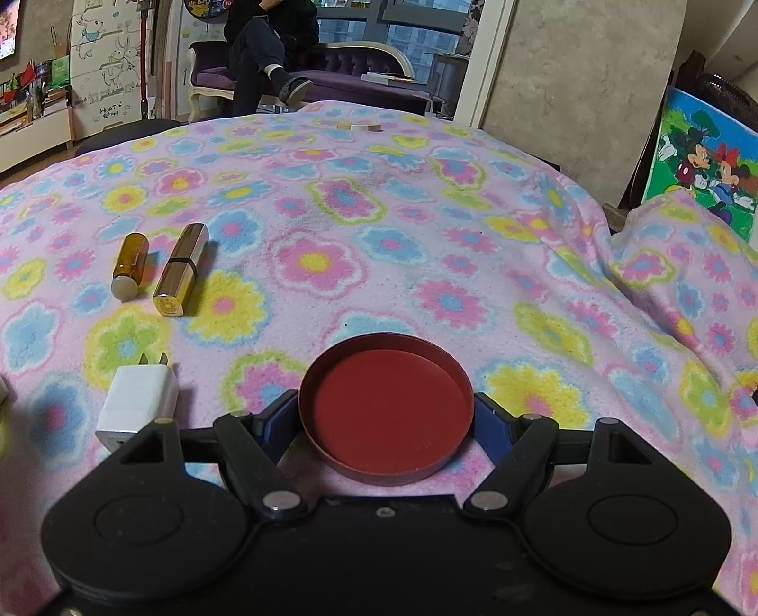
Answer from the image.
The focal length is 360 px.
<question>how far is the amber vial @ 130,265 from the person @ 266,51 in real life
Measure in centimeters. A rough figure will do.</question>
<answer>Straight line: 138 centimeters.</answer>
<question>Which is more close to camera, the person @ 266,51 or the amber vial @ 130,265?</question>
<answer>The amber vial is closest.</answer>
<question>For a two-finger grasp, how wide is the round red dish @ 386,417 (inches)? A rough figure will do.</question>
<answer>Somewhere near 3 inches.</answer>
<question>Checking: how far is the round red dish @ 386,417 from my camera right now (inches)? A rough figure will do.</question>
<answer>Roughly 5 inches from the viewpoint.</answer>
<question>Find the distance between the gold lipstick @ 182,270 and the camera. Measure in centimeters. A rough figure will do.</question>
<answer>Close to 19 centimeters.</answer>
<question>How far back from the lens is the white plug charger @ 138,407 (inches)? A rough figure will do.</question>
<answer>Around 5 inches.</answer>
